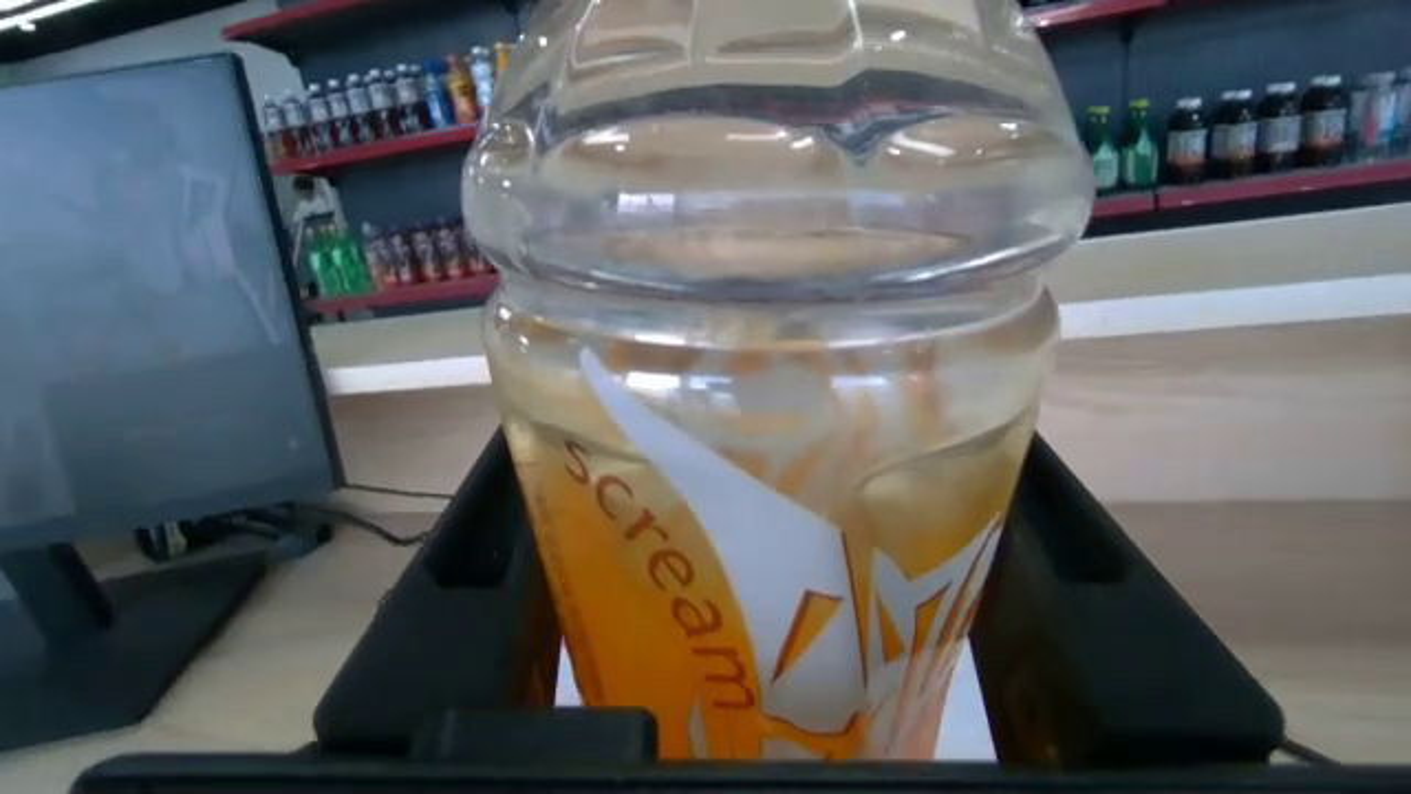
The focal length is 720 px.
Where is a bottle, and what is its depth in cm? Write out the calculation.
Location: (1138, 146)
Edge pixels: (1140, 100), (1140, 188)
Apparent size = 188 - 100 = 88 px
Actual size: about 18.1 cm
Depth = focal length * actual size / apparent size = 720 * 18.1 / 88 = 148.1 cm
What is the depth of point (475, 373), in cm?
44.2
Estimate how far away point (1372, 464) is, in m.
0.391
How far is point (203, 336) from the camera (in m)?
0.407
